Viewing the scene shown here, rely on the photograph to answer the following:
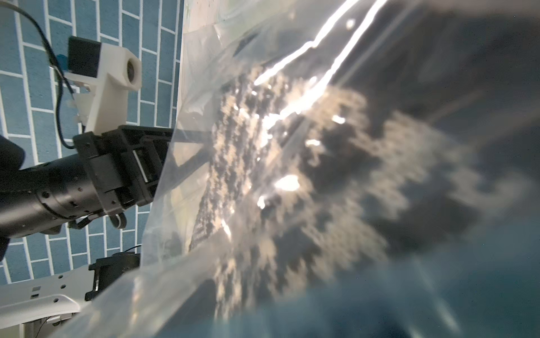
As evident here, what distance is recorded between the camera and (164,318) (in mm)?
150

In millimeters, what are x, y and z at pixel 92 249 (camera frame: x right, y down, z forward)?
(-558, 218, 587)

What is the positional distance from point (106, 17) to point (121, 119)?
46.5 centimetres

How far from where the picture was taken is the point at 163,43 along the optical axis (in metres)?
0.51

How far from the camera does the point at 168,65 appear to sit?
537mm

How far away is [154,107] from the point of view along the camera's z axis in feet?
1.82

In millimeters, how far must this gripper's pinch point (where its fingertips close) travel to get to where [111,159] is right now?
155

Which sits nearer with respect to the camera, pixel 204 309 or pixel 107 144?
pixel 204 309

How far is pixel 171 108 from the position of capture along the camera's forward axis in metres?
0.58

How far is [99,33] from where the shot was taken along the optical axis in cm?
44.3

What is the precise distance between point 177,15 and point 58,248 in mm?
691

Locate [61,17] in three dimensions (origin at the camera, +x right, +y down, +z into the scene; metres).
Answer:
(-0.448, -0.309, 0.404)

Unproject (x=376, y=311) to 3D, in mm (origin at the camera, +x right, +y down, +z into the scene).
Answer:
(41, 50, 75)

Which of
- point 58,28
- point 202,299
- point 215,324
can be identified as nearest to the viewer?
point 202,299

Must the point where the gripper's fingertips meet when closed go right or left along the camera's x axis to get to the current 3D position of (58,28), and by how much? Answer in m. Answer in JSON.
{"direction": "left", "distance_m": 0.458}

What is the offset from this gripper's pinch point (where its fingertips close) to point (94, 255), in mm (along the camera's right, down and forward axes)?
(-562, 189, 503)

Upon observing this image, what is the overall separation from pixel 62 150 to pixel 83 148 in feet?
1.63

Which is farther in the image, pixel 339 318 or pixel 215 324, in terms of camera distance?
pixel 215 324

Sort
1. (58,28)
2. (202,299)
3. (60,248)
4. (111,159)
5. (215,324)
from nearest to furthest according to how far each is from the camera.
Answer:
1. (202,299)
2. (215,324)
3. (111,159)
4. (58,28)
5. (60,248)

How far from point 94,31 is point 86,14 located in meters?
0.03

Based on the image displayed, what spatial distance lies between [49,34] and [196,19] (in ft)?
1.10

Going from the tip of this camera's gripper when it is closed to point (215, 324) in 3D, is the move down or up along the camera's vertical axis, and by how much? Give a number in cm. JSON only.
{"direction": "down", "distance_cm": 2.8}

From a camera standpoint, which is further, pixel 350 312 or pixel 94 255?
pixel 94 255

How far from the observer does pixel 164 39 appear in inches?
20.12

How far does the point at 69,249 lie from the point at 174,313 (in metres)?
0.66

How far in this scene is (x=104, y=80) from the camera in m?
0.16

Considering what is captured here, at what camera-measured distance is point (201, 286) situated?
141 millimetres
